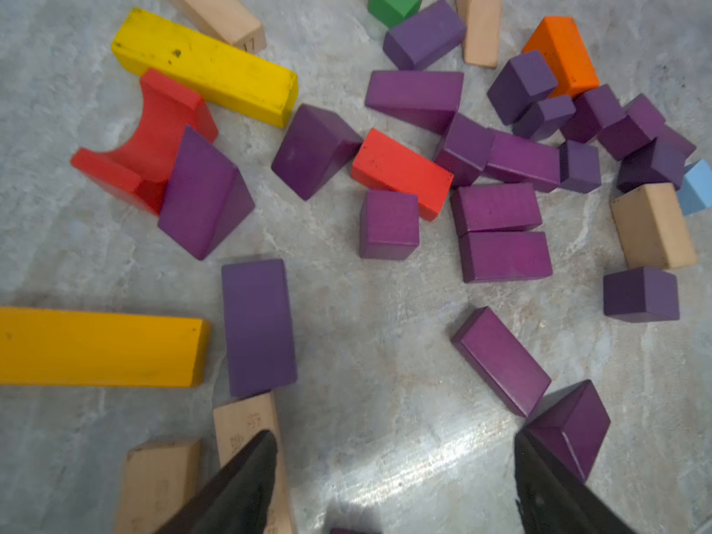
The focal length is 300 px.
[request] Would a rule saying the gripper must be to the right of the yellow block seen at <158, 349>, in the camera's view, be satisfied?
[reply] yes
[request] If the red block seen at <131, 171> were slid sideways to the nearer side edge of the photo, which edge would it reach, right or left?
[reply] left
